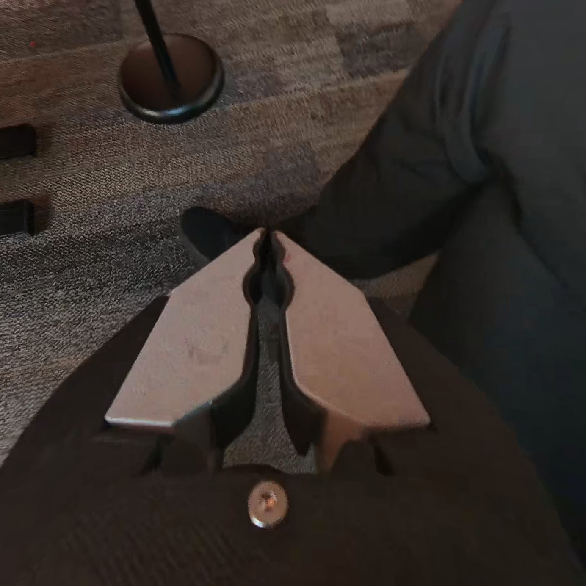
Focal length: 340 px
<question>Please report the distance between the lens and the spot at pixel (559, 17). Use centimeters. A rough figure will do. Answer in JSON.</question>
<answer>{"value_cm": 16}</answer>
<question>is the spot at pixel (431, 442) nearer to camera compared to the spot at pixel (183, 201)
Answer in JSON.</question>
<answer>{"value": true}</answer>
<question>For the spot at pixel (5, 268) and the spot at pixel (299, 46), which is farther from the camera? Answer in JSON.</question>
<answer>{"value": "spot at pixel (299, 46)"}</answer>
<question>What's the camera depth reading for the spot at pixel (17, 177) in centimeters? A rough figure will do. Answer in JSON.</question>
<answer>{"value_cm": 67}</answer>
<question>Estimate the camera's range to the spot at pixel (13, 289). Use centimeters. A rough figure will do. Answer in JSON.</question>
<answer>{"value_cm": 62}</answer>
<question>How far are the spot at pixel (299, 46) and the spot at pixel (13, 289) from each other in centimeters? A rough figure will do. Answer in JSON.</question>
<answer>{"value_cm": 82}</answer>
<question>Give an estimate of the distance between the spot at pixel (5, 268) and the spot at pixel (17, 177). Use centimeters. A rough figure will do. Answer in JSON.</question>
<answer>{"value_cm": 21}</answer>
